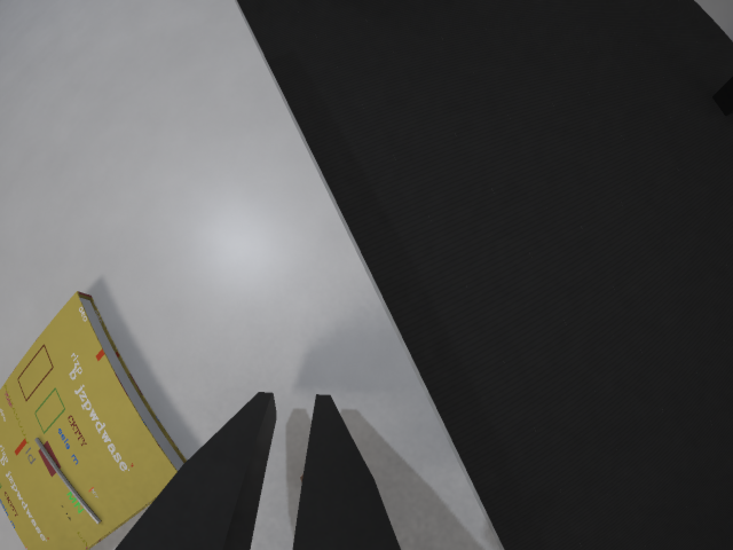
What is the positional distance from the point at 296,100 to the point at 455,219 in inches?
30.77

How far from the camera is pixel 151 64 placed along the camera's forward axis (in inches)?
8.54

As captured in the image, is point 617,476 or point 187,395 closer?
point 187,395

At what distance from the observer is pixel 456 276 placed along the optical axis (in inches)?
44.48

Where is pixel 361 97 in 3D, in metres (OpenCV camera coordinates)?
(-0.020, -0.694, 1.311)

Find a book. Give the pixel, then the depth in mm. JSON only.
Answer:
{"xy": [79, 434], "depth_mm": 139}

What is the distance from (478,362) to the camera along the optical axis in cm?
106.2

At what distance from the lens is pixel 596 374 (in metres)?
1.039

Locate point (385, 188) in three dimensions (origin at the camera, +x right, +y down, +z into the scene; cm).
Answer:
(6.4, -29.3, 120.8)

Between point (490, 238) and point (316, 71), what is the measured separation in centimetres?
98.2

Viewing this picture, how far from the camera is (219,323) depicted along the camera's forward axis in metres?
0.168

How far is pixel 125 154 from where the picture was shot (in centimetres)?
19.6

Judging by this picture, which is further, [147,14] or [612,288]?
[612,288]

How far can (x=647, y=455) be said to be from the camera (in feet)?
3.119

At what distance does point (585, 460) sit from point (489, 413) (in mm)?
421

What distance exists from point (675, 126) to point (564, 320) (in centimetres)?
136.0

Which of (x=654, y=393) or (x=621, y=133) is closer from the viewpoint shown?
(x=654, y=393)

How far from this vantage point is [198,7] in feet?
0.769
